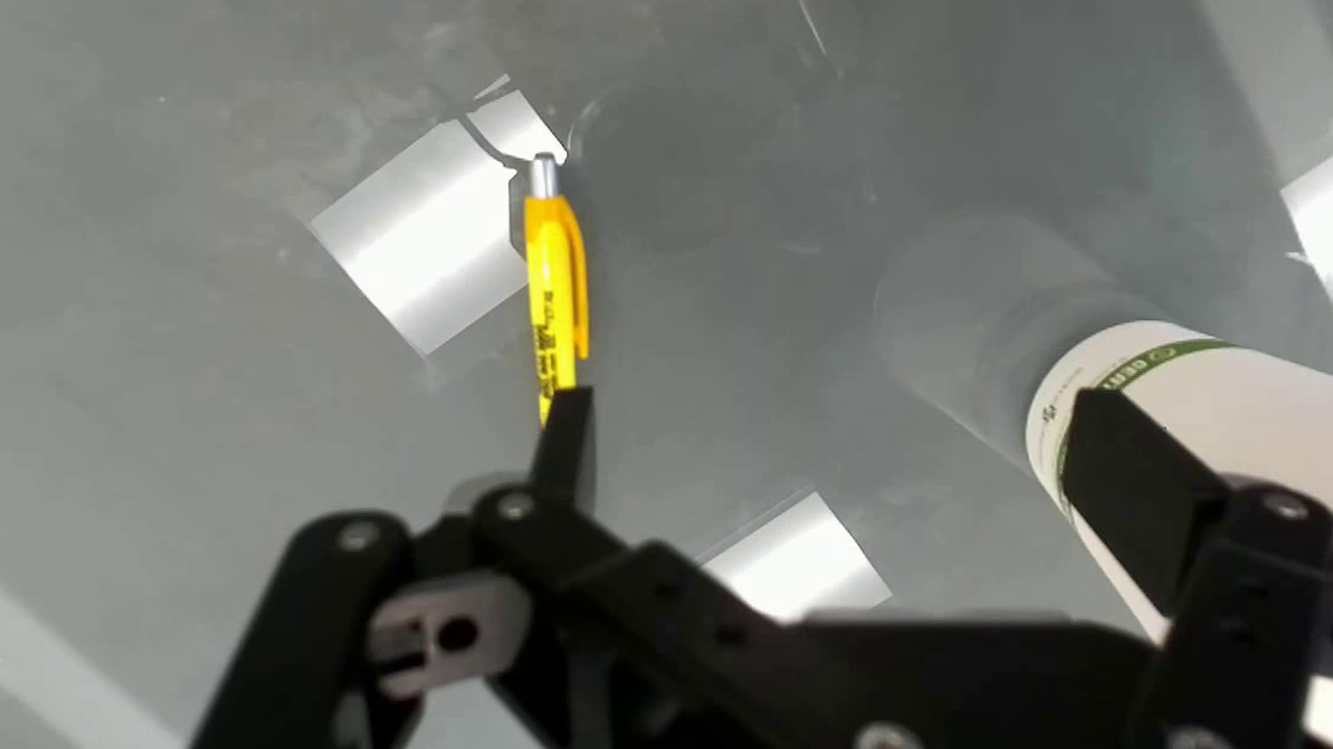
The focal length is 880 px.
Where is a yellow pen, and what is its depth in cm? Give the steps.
Location: (552, 237)
Edge pixels: (528, 289), (586, 285)
Span in pixels = √((586 - 528)² + (289 - 285)²) = 58 px
Real span ≈ 1.6 cm
Depth = focal length · real span / span in pixels = 880 · 1.6 / 58 = 24.3 cm
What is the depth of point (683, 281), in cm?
24.2
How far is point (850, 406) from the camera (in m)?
0.26
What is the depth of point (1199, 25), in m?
0.23
